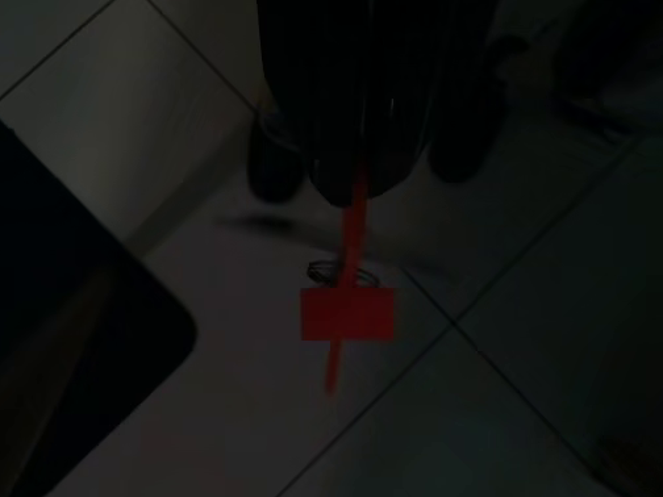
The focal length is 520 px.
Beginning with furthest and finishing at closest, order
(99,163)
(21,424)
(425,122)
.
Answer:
(99,163) → (21,424) → (425,122)

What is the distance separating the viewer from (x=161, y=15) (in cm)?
67.0

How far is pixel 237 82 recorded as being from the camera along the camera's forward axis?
0.679 metres

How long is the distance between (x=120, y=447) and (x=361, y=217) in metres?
0.685

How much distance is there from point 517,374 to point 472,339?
8.0 centimetres

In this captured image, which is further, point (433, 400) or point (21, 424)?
point (433, 400)

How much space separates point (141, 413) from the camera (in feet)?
2.206

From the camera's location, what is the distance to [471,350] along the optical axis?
71.4 centimetres

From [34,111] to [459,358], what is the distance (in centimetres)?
64.8

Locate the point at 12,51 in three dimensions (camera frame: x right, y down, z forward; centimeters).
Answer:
(-41.3, -25.5, 65.6)

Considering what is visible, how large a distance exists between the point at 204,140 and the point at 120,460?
1.433ft

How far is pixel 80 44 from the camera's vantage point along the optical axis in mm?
662

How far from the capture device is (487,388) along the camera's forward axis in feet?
2.351

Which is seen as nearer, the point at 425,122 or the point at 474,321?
the point at 425,122

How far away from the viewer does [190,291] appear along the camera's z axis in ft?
2.219

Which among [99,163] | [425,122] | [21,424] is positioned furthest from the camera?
[99,163]

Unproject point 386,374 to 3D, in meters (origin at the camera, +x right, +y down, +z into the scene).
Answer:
(0.073, 0.169, 0.703)

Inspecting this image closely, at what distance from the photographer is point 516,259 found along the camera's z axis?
0.718 meters

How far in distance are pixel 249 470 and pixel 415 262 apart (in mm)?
356

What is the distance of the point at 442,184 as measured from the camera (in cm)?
70.7

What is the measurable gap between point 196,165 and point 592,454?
26.40 inches

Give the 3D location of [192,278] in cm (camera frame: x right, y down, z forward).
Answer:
(-18.2, 3.9, 67.7)

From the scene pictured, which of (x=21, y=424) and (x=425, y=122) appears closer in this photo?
(x=425, y=122)
